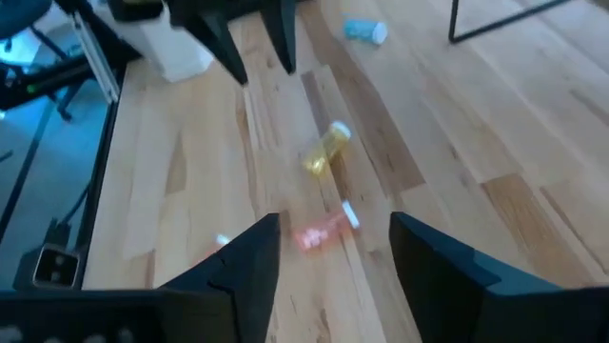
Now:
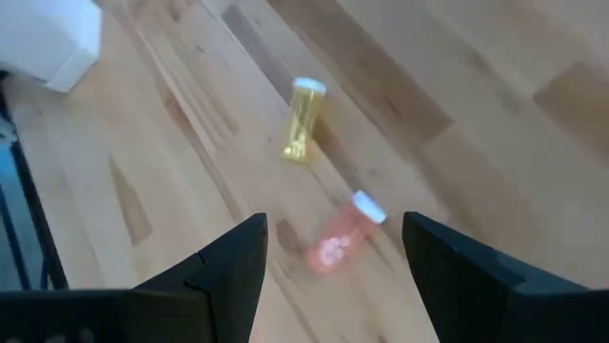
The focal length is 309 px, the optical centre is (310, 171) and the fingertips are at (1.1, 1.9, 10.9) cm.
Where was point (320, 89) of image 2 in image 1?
[346, 132]
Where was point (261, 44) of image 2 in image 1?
[319, 98]
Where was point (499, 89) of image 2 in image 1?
[460, 173]
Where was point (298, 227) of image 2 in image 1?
[294, 217]
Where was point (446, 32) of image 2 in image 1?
[439, 130]
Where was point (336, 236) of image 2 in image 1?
[319, 230]
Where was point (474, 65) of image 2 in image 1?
[450, 154]
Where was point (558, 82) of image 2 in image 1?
[499, 180]
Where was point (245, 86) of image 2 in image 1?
[297, 118]
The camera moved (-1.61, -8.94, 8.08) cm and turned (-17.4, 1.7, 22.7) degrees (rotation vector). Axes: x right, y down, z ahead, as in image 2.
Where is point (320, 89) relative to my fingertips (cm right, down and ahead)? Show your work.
Same point in image 1: (346, 132)
Lens distortion: small
With the camera's turn undone = (346, 132) rotated by (17.4, -1.7, -22.7) degrees = (301, 22)
Disparity in y = 22 - 89 = -67 px
Pixels from centre = 22 - 171 = -149 px
Depth = (focal length * move down - pixels from centre * move ahead) / disparity = (309 * (-8.94) - (-149) * 8.08) / (-67) = (-2762.46 - (-1203.92)) / (-67) = -1558.54 / (-67) = 23.3 cm
Right of the camera = (x - centre x) * depth / focal length = (320 - 310) * 23.3 / 309 = 0.8 cm
Down from the camera = (y - centre y) * depth / focal length = (89 - 171) * 23.3 / 309 = -6.2 cm
Offset = (right, down, depth) - fingertips = (0.8, -6.2, 23.3) - (1.1, 1.9, 10.9) = (-0.3, -8.1, 12.4) cm
Between the fingers? no
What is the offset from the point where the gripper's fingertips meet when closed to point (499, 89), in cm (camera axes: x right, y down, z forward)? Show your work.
Same point in image 1: (460, 173)
Lens distortion: small
With the camera's turn undone = (460, 173) rotated by (17.4, -1.7, -22.7) degrees = (429, 18)
Disparity in y = 18 - 89 = -71 px
Pixels from centre = 18 - 171 = -153 px
Depth = (focal length * move down - pixels from centre * move ahead) / disparity = (309 * (-8.94) - (-153) * 8.08) / (-71) = (-2762.46 - (-1236.24)) / (-71) = -1526.22 / (-71) = 21.5 cm
Right of the camera = (x - centre x) * depth / focal length = (499 - 310) * 21.5 / 309 = 13.2 cm
Down from the camera = (y - centre y) * depth / focal length = (89 - 171) * 21.5 / 309 = -5.7 cm
Offset = (right, down, depth) - fingertips = (13.2, -5.7, 21.5) - (1.1, 1.9, 10.9) = (12.1, -7.6, 10.6) cm
Between the fingers? no
